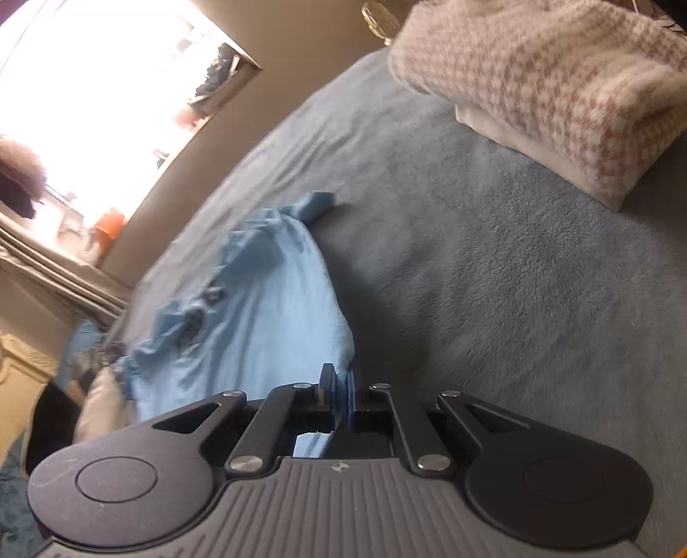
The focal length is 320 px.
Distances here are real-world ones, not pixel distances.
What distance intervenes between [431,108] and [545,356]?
354 millimetres

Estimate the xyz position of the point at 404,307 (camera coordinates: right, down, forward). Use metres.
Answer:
(0.048, 0.009, 0.251)

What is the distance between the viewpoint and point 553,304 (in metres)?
0.178

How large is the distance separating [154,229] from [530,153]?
164.3 centimetres

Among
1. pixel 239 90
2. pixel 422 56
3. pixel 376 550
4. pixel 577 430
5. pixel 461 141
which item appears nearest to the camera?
pixel 376 550

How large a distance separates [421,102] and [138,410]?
27.27 inches

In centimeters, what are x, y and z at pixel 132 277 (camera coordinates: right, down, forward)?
(-118.6, -10.4, 152.2)

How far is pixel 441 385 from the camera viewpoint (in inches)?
7.94

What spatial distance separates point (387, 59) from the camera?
22.68 inches

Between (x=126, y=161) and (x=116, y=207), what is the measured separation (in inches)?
18.77

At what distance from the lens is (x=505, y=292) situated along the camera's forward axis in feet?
0.670

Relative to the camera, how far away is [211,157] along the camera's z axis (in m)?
1.284

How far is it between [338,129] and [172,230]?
1.265 meters

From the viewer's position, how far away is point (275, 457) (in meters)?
0.060

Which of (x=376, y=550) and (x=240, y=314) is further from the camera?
(x=240, y=314)

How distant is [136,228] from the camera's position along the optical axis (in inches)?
54.30

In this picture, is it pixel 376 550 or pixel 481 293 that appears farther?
pixel 481 293

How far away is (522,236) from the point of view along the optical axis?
0.703 feet

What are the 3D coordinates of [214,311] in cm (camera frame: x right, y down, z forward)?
(-17.6, 2.2, 41.5)

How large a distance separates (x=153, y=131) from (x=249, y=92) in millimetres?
942

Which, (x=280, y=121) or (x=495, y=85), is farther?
(x=280, y=121)

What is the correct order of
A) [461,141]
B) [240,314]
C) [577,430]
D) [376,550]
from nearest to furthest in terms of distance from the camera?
1. [376,550]
2. [577,430]
3. [461,141]
4. [240,314]

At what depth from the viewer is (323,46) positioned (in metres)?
1.070
